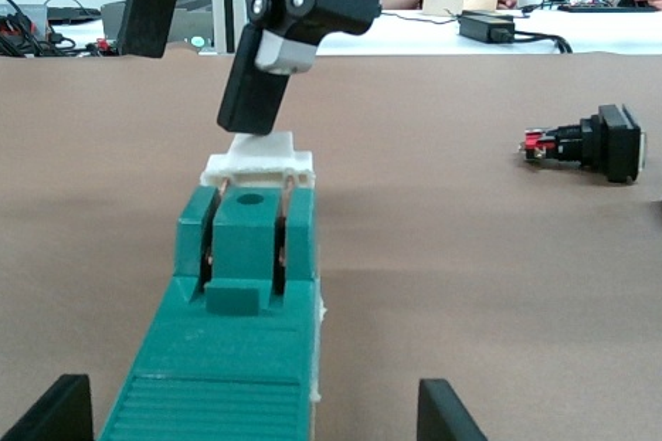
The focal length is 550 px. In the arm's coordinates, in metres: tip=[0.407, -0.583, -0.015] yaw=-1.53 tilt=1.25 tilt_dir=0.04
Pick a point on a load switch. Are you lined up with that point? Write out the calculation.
Load switch: pixel (237, 379)
Where the gripper would land, going straight down: (256, 408)
Gap right in the picture ≈ -0.001 m
Gap up in the picture ≈ -0.028 m (measured parallel to the ground, though from here the point appears above the landing spot)
Picture right, in the arm's axes = (cos(yaw), sin(yaw)) = (cos(-1.53), sin(-1.53)) = (0.041, -0.999)
Picture up, in the arm's axes = (-sin(yaw), cos(yaw)) = (0.999, 0.041)
Move = gap right × picture right + gap up × picture up = -0.001 × (0.041, -0.999) + (-0.028) × (0.999, 0.041) = (-0.028, 0.000) m
Goal = tip + move = (0.407, -0.583) + (-0.028, 0.000) = (0.379, -0.583) m
Length of the move = √((-0.028)² + 0.000²) = 0.028 m
Lined up (within 0.02 m)? 0.028 ≥ 0.02, so no
